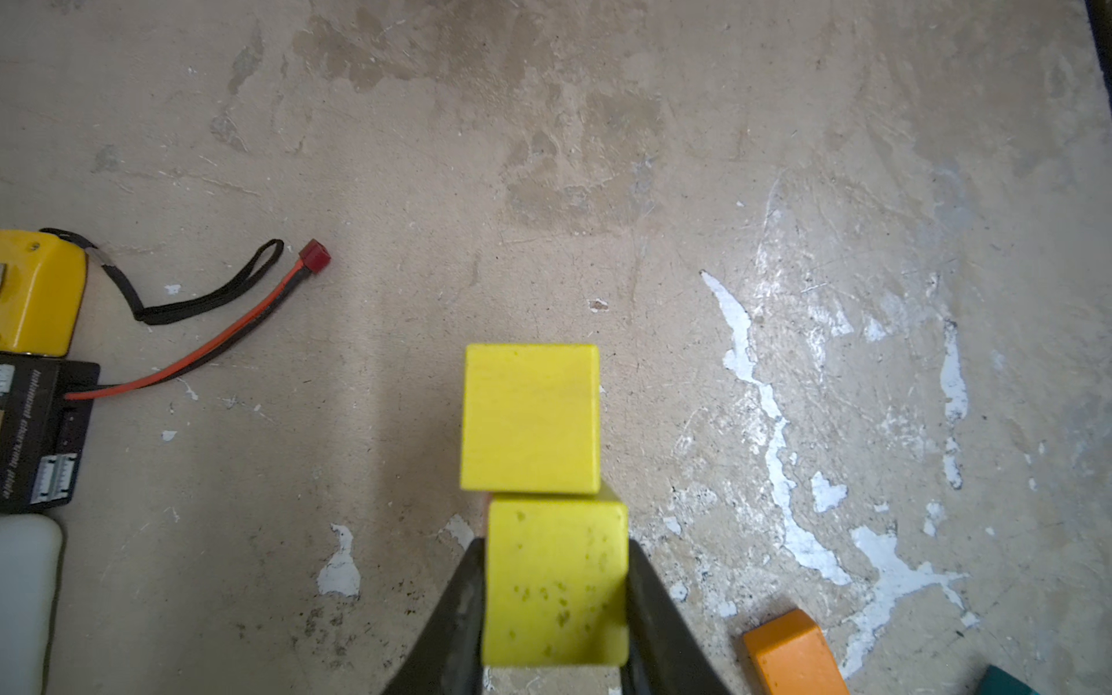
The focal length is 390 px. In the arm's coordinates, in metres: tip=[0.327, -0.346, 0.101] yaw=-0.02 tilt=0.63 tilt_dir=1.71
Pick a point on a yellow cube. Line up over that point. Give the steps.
Yellow cube: at (557, 583)
Spot straight below the gripper: (550, 568)
Gap right in the picture ~ 0.003 m
Gap up in the picture ~ 0.003 m
Picture right, in the arm's axes = (cos(yaw), sin(yaw)) = (cos(-0.02), sin(-0.02)) = (1.000, -0.020)
Picture up, in the arm's axes = (-sin(yaw), cos(yaw)) = (0.020, 1.000)
Move = gap right * picture right + gap up * picture up = 0.003 * (1.000, -0.020) + 0.003 * (0.020, 1.000) = (0.003, 0.003) m
Target = tip + move = (0.327, -0.346) + (0.003, 0.003) = (0.330, -0.343) m
Distance to move = sqrt(0.003**2 + 0.003**2) = 0.004 m
Already lined up (within 0.02 m)? 0.004 < 0.02, so yes
